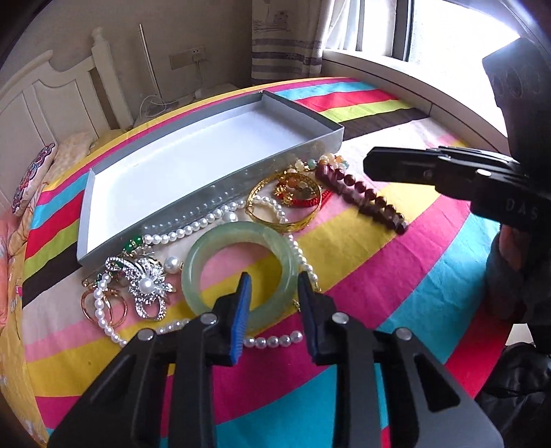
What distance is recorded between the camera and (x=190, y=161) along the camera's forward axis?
228 millimetres

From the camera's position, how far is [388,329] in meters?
0.116

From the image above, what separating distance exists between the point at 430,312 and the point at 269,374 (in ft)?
0.403

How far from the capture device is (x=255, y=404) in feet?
0.310

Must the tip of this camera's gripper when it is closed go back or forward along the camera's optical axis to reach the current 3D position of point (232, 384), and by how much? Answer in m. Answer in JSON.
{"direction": "back", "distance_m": 0.028}

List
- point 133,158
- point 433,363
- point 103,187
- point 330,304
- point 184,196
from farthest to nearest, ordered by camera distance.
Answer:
point 133,158 > point 103,187 > point 184,196 > point 330,304 > point 433,363

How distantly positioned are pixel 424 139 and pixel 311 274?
0.990ft

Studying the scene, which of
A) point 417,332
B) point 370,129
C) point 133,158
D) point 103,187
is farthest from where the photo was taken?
point 370,129

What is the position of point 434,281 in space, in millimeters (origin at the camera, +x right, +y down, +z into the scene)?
(129, 43, 132)

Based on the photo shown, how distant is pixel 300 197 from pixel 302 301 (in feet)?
0.340

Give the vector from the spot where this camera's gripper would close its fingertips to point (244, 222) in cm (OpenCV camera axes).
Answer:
(-2.2, -3.8, 2.1)

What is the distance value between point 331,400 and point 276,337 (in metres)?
0.055

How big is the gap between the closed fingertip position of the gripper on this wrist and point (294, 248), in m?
0.030

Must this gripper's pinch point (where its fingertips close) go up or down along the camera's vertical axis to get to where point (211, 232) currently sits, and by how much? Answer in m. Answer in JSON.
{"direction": "up", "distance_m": 0.031}

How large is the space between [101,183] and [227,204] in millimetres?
202

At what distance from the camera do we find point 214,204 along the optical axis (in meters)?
0.177

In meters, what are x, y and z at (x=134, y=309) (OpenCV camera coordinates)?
(-0.109, 0.064, 0.130)

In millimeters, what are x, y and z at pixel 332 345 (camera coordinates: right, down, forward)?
(21, 44, 68)

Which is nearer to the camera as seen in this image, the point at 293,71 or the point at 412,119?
the point at 412,119

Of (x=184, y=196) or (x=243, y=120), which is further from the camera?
(x=243, y=120)

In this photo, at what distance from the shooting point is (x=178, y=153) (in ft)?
0.791

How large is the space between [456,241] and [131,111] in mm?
1208

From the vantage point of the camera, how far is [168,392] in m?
0.094

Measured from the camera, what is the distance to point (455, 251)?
145 millimetres

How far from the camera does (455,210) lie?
0.172 m

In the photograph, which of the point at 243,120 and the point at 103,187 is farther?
the point at 243,120

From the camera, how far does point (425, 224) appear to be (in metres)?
0.164
